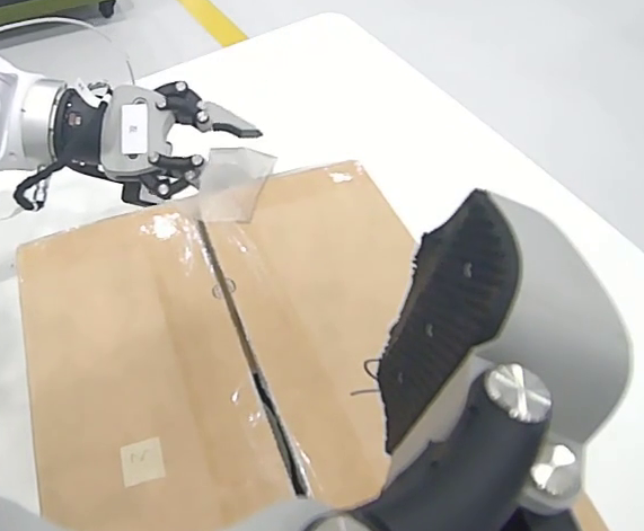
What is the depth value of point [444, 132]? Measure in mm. 638 millimetres from the camera.
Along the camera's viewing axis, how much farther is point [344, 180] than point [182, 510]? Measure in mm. Estimated 118 millimetres.
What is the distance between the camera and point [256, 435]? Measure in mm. 279 millimetres from the camera.
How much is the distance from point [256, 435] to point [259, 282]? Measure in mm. About 85 millimetres.
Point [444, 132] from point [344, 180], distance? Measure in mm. Close to 303 millimetres.
